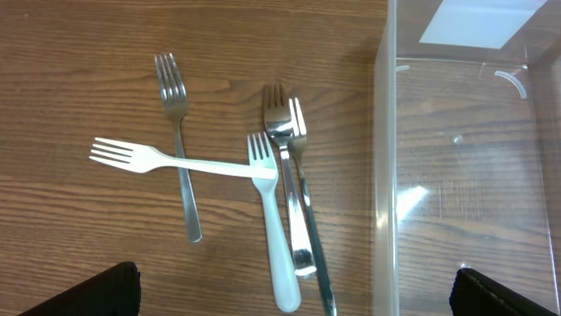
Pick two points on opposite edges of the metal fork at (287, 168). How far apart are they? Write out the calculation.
Physical size ≈ 18.6 cm
Endpoints: (271, 87), (309, 277)
Size in the image = √((309 - 271)² + (277 - 87)²) = 194 px
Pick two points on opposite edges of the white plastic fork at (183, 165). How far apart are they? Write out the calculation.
Physical size ≈ 15.9 cm
Endpoints: (91, 150), (249, 177)
Size in the image = √((249 - 91)² + (177 - 150)²) = 160 px
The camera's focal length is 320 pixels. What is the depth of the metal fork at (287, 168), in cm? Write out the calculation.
Distance = focal length × physical size / size in the image = 320 × 18.6 / 194 = 30.7 cm
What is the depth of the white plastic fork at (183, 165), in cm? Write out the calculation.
Distance = focal length × physical size / size in the image = 320 × 15.9 / 160 = 31.8 cm
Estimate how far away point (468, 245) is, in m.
0.29
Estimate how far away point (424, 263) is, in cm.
28.6
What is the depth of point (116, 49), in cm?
33.8
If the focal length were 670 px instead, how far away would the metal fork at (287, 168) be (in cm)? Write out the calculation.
Distance = focal length × physical size / size in the image = 670 × 18.6 / 194 = 64.2 cm
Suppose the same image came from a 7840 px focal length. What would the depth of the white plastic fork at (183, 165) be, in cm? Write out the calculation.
Distance = focal length × physical size / size in the image = 7840 × 15.9 / 160 = 779.1 cm
